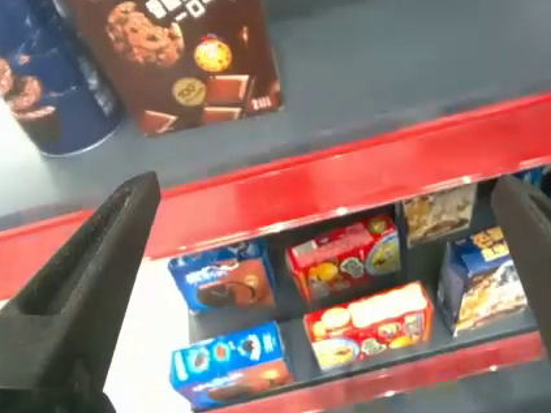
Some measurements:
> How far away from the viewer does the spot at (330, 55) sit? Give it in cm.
about 28.2 centimetres
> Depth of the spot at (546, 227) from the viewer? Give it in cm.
about 9.8 centimetres
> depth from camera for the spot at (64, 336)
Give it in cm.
about 7.6 centimetres
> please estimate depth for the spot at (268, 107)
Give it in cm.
about 25.4 centimetres
